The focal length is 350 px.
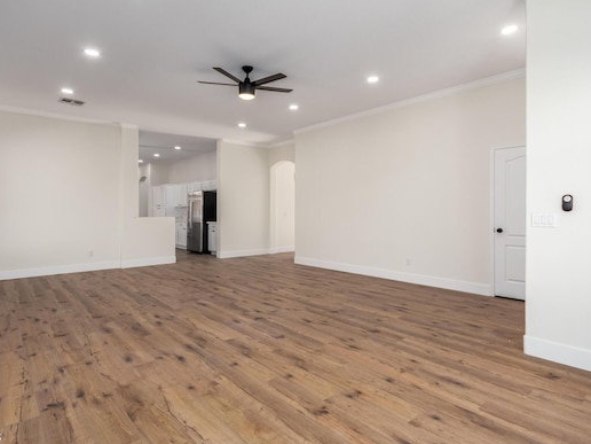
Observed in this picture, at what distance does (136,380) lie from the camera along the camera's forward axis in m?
2.42

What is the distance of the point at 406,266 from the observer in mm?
5780

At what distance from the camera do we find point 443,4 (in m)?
2.98

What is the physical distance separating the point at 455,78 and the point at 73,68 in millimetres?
4851

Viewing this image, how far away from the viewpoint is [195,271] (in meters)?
6.76

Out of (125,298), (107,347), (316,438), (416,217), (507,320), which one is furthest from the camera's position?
(416,217)

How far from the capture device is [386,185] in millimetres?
6015

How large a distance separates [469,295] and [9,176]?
7.48 meters

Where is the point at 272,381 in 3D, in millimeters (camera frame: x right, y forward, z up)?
(-164, 2431, -1087)

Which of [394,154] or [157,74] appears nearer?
[157,74]

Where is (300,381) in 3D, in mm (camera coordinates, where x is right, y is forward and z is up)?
(32, 2438, -1088)

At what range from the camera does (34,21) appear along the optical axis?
10.2 feet

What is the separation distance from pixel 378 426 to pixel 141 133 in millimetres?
7621

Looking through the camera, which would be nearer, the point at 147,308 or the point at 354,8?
the point at 354,8

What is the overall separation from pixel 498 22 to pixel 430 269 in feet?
11.1

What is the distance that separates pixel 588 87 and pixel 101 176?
7.26 metres

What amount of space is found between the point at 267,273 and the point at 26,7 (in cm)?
491

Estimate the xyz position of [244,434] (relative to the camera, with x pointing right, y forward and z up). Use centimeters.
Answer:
(-27, 186, -110)

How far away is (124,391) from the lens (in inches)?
89.1

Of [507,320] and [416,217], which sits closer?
[507,320]

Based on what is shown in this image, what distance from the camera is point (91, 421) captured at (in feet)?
6.36

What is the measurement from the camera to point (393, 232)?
5927 millimetres

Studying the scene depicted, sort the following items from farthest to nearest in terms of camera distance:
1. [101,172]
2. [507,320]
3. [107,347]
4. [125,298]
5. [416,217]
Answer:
[101,172] → [416,217] → [125,298] → [507,320] → [107,347]
